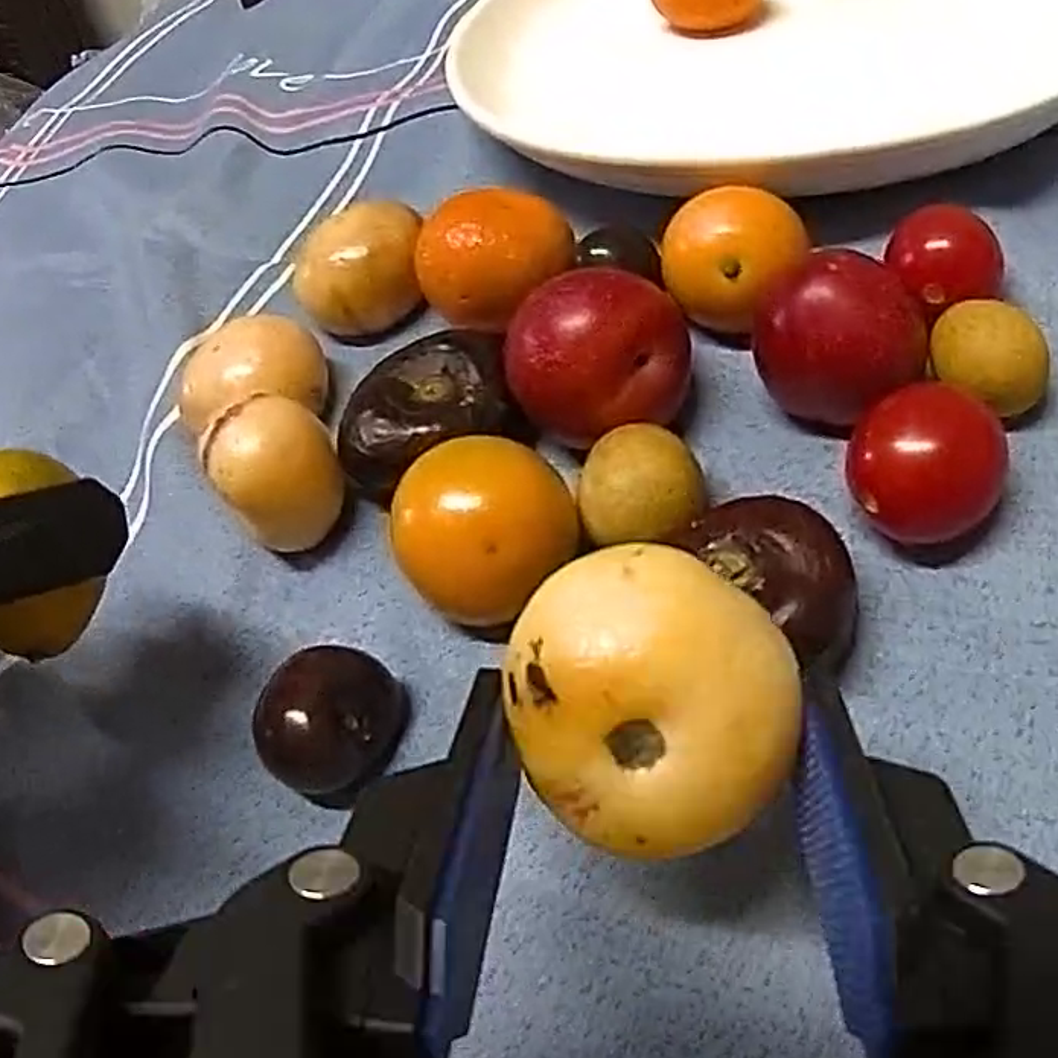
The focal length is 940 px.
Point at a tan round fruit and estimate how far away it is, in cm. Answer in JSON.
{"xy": [652, 684], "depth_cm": 10.2}
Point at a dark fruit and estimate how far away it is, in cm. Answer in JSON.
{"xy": [331, 711], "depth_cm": 16.5}
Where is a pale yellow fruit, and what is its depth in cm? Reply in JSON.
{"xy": [271, 449], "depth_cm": 20.1}
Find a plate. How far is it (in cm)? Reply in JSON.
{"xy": [1007, 17], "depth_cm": 31.1}
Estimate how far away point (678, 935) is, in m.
0.142
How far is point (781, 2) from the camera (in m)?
0.355
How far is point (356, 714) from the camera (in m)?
0.166
